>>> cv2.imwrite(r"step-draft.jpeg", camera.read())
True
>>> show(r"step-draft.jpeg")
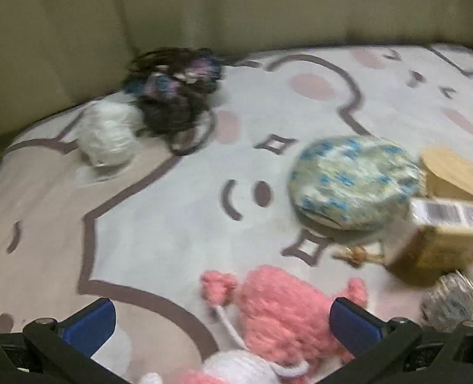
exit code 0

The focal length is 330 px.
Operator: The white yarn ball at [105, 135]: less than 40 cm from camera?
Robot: yep
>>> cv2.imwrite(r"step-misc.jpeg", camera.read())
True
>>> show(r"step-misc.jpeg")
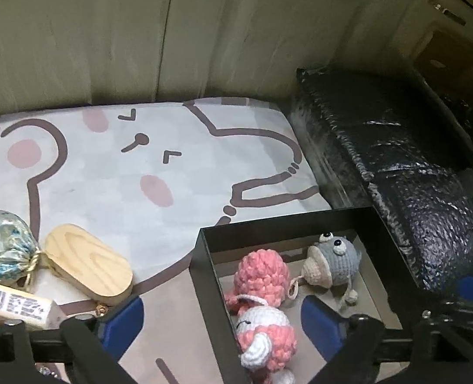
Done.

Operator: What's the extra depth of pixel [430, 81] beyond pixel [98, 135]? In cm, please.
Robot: 16.0 cm farther.
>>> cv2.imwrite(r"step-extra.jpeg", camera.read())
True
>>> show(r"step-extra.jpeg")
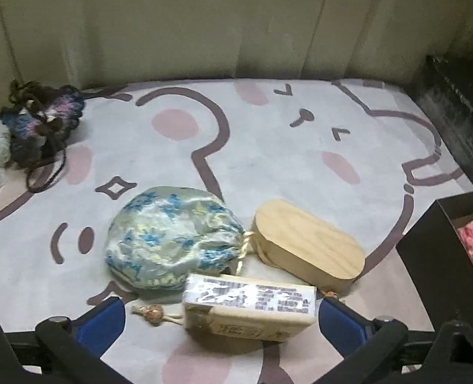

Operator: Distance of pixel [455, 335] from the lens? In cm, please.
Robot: That's 7.5 cm.
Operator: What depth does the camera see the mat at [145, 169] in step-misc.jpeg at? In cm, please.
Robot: I'd estimate 36.4 cm.
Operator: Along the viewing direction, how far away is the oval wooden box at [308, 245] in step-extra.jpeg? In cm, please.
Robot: Looks like 23.3 cm.
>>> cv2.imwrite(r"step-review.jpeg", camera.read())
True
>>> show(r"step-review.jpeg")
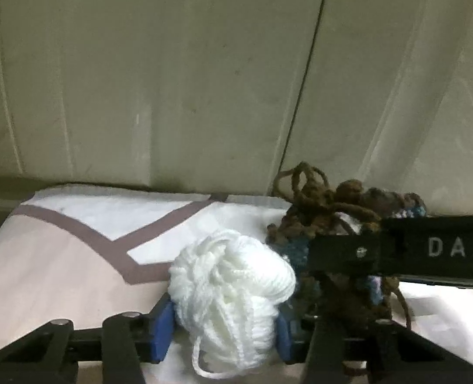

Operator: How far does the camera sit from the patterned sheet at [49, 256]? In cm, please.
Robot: The patterned sheet at [49, 256] sits about 17.6 cm away.
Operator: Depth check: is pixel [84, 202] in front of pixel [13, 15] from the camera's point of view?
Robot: nope
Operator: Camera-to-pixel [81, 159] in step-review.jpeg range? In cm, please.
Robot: 21.6 cm from the camera.
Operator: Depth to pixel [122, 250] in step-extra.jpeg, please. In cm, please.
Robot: About 20.7 cm.
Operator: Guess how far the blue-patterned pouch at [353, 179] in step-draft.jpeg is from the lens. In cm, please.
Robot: It's about 21.2 cm away.
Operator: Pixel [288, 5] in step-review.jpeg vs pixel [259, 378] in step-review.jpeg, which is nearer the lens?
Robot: Pixel [259, 378] in step-review.jpeg.
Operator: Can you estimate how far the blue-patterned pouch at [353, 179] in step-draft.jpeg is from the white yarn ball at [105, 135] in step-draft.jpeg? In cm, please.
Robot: I'd say 19.8 cm.
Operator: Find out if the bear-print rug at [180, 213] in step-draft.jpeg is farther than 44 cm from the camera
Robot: nope
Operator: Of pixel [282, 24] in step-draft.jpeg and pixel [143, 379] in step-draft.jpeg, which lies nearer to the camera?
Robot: Pixel [143, 379] in step-draft.jpeg, I think.
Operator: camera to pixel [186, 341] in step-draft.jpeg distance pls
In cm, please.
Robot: It's roughly 18.5 cm from the lens.
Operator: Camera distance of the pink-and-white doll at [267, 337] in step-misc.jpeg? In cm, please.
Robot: Around 19.7 cm.
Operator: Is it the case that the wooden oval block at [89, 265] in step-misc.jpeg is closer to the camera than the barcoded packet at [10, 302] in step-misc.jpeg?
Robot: nope
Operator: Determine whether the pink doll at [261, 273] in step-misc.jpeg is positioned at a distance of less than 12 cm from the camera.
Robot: nope
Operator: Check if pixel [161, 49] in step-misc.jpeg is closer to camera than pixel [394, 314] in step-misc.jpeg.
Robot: nope
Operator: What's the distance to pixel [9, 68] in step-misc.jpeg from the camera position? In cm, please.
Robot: It's about 31.0 cm away.
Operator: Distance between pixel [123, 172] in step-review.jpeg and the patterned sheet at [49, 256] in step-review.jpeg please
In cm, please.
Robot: It's about 8.0 cm.
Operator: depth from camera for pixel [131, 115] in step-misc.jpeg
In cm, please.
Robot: It's about 40.2 cm away.
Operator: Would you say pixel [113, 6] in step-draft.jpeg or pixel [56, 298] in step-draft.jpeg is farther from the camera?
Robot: It's pixel [113, 6] in step-draft.jpeg.
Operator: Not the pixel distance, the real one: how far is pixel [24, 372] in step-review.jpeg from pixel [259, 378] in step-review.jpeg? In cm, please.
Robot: Around 10.9 cm, point to point.
